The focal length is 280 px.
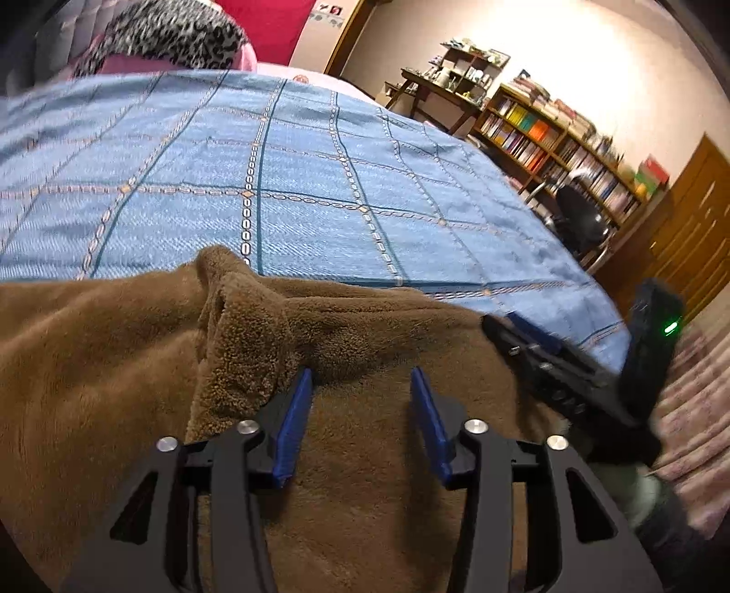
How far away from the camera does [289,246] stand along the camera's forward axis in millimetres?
225

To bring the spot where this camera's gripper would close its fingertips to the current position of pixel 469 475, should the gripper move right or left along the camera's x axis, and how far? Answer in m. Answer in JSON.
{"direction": "right", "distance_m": 0.029}

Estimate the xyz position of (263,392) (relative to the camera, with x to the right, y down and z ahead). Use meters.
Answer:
(-0.035, 0.033, 0.095)

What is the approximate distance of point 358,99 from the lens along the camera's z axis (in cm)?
57.6

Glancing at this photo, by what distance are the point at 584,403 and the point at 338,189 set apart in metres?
0.318

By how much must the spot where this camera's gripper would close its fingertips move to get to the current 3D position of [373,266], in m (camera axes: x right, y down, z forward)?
(0.012, -0.066, 0.122)

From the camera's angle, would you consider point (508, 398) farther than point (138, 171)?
No

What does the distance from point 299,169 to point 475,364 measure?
0.941ft

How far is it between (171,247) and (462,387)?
0.217 metres

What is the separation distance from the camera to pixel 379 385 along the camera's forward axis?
5.12 inches

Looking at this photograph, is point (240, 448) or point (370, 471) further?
point (370, 471)

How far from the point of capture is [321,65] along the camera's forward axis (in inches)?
103.34

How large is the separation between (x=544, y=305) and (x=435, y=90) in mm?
2935

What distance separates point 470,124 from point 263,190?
105.82 inches

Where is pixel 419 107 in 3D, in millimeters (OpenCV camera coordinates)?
(735, -2392, 2842)

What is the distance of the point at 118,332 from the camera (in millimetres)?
90

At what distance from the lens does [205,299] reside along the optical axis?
0.124 metres

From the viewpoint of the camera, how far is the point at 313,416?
0.110 m

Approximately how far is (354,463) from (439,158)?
0.645 meters

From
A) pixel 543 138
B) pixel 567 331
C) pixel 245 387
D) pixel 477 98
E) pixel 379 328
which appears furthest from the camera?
pixel 477 98

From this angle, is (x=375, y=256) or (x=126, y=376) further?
(x=375, y=256)

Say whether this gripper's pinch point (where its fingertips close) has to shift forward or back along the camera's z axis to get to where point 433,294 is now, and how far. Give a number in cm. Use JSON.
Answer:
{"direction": "forward", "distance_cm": 13.1}

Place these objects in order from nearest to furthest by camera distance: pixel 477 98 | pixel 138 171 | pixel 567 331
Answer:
pixel 138 171 → pixel 567 331 → pixel 477 98

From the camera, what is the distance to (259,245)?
21.2 centimetres

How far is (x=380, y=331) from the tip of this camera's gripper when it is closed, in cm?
2.4

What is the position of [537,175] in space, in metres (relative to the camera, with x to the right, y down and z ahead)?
(1.401, -0.989, 1.743)

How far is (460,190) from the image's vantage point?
0.498 meters
